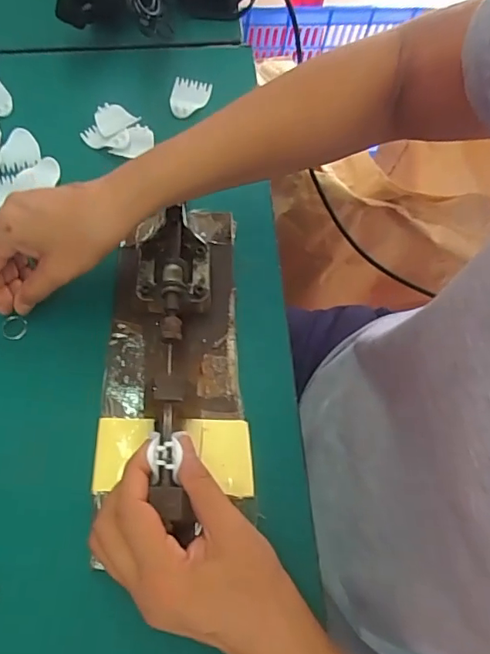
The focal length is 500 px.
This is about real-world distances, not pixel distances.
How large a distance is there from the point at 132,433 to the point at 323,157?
0.246 m

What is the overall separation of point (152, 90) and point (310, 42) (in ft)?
2.616

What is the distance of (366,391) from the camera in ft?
1.399

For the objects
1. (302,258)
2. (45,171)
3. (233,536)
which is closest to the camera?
(233,536)

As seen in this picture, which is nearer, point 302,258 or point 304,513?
point 304,513

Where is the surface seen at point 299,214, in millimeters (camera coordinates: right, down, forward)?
(61, -150, 666)

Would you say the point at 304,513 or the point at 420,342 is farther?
the point at 304,513

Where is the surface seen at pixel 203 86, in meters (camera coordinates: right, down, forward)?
(-0.048, -0.247, 0.494)

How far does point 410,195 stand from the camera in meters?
0.626

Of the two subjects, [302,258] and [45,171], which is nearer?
[45,171]

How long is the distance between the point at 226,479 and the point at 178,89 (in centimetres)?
38.6

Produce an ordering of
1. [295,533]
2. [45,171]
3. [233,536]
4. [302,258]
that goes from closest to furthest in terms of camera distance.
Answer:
1. [233,536]
2. [295,533]
3. [45,171]
4. [302,258]

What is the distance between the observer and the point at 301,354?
24.69 inches

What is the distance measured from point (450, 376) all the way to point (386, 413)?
0.114 m

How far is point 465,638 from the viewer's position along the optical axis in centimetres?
24.1

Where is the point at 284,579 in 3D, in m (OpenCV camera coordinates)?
(0.017, 0.140, 0.293)

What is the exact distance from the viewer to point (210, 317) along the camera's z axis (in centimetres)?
39.6

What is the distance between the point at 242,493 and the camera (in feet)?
1.130

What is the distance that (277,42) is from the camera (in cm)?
118.5

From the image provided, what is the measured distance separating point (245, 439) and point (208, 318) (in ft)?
0.321

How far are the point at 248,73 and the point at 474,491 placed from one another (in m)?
0.488

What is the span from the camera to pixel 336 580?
16.32 inches

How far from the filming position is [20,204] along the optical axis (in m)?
0.312
